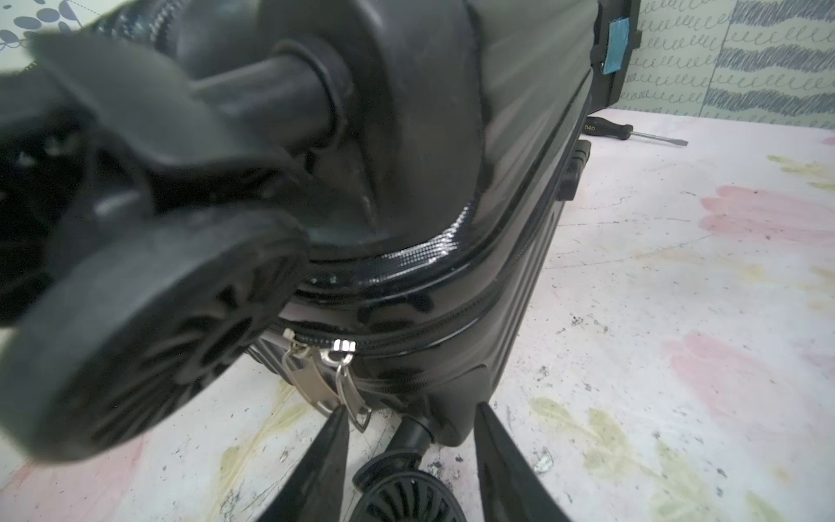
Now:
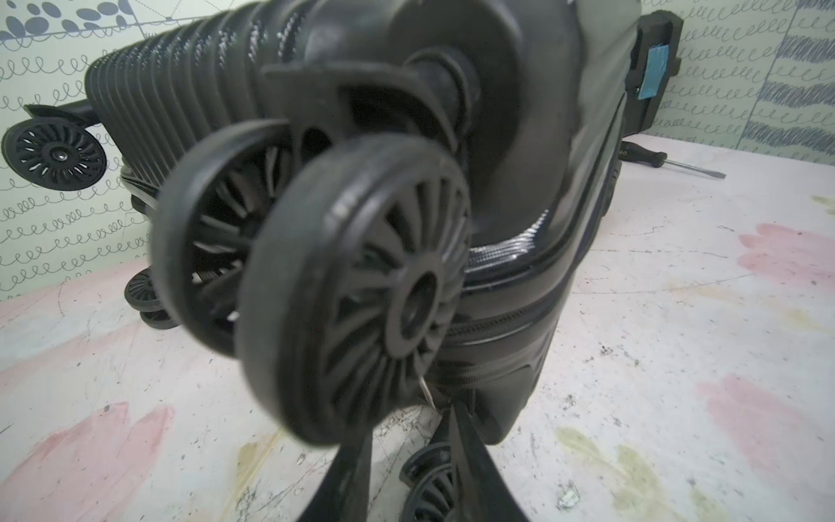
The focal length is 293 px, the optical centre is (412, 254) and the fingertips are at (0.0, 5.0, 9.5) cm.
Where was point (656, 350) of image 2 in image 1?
[624, 315]
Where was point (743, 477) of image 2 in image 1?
[703, 426]
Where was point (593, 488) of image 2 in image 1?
[566, 451]
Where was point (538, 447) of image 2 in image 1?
[514, 419]
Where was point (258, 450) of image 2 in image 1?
[241, 452]
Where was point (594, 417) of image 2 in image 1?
[566, 385]
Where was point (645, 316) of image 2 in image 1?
[613, 283]
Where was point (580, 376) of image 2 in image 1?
[553, 347]
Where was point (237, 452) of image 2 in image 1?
[219, 457]
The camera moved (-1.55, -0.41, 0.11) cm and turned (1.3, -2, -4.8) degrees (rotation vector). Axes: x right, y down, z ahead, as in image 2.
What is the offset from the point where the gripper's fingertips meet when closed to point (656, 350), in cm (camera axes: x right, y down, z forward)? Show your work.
In image 1: (624, 315)
Lens distortion: small
Without the rotation = (624, 315) rotated by (-1.3, 2, 4.8) degrees = (635, 342)
Disparity in x = 635 - 656 = -21 px
Pixels from centre = 635 - 412 = 223 px
Depth = (focal length * move right - pixels from centre * move ahead) / disparity = (293 * (-1.55) - 223 * 0.11) / (-21) = (-454.15 - 24.53) / (-21) = -478.68 / (-21) = 22.8 cm
Right of the camera ≈ 19.1 cm
Down from the camera ≈ 7.0 cm
From the fingertips = (right, down, depth) - fingertips = (19.1, 7.0, 22.8) - (0.0, 5.0, 9.5) = (19.1, 2.0, 13.3) cm
If I closed now, would that point be between the fingertips? no
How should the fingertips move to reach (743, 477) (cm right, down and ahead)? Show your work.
In image 1: (703, 426)
Lens distortion: small
Without the rotation = (703, 426) rotated by (-1.3, 2, 4.8) degrees = (712, 467)
Disparity in x = 712 - 743 = -31 px
Pixels from centre = 712 - 412 = 300 px
Depth = (focal length * move right - pixels from centre * move ahead) / disparity = (293 * (-1.55) - 300 * 0.11) / (-31) = (-454.15 - 33) / (-31) = -487.15 / (-31) = 15.7 cm
Right of the camera ≈ 17.8 cm
Down from the camera ≈ 11.2 cm
From the fingertips = (right, down, depth) - fingertips = (17.8, 11.2, 15.7) - (0.0, 5.0, 9.5) = (17.8, 6.2, 6.2) cm
If I closed now, would that point be between the fingertips? no
